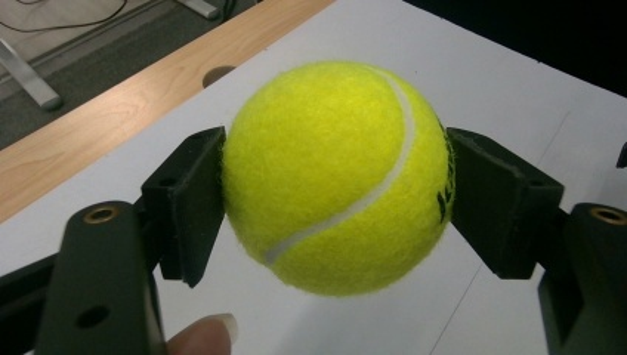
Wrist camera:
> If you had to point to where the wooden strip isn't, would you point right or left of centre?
right
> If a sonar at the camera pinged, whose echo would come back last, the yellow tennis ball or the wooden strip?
the wooden strip
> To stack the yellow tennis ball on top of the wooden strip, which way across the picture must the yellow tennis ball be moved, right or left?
left
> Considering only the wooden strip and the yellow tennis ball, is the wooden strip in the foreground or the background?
the background
